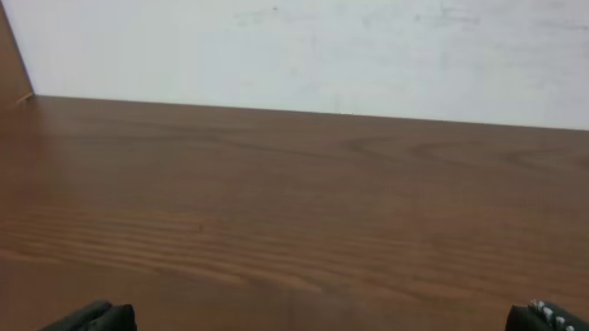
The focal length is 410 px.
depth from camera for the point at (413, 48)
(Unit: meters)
0.546 meters
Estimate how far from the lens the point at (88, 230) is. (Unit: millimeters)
387 millimeters
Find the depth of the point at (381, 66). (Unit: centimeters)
56.5 centimeters
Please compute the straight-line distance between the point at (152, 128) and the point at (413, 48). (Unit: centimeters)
36.6 centimeters
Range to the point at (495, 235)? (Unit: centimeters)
36.6 centimeters
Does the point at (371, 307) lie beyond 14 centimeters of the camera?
yes
